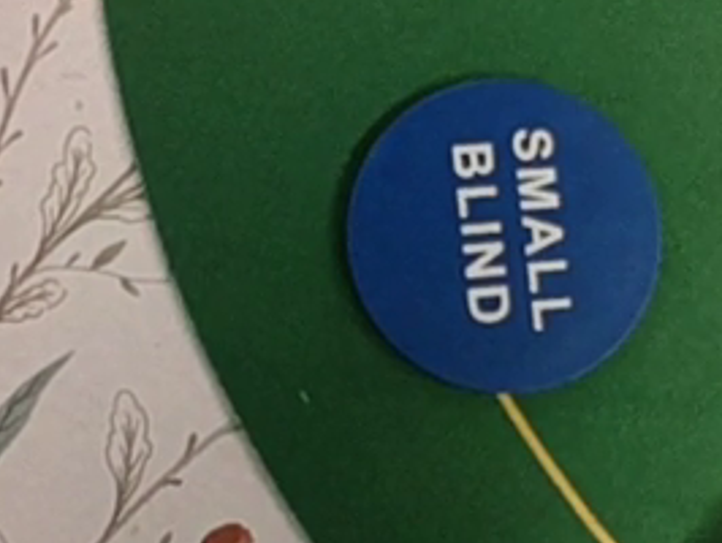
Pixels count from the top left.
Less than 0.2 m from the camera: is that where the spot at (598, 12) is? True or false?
true
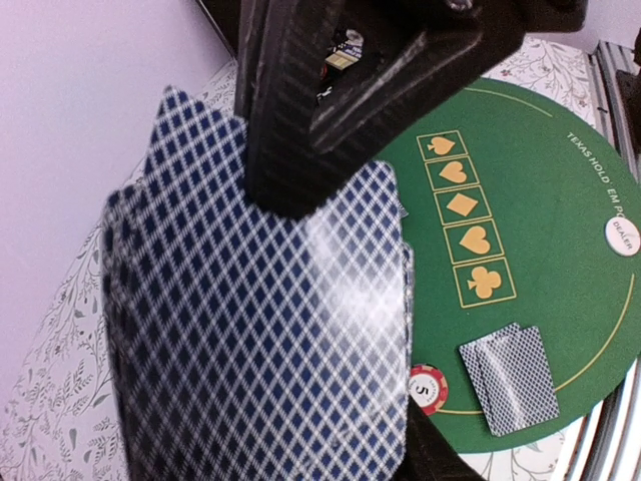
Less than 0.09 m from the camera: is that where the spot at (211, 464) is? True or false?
true
